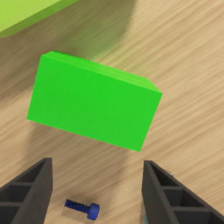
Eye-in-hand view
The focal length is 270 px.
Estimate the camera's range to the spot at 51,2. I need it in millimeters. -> 169
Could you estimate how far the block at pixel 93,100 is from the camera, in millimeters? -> 174
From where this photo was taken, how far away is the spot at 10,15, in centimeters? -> 20.7
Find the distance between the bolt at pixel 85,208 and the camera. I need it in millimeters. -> 250
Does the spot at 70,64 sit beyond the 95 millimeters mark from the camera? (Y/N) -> Y.
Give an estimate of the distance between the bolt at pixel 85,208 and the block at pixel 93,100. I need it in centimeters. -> 12.4
